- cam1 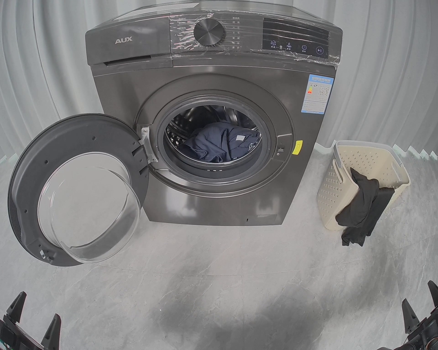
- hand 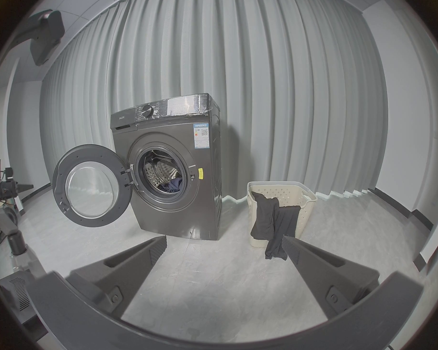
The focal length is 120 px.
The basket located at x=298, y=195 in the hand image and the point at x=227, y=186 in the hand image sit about 64.3 centimetres from each other.
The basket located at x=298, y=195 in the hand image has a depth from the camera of 75.4 centimetres.
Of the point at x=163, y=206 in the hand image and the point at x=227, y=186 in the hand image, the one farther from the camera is the point at x=227, y=186 in the hand image.
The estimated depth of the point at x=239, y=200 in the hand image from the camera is 124.2 centimetres.
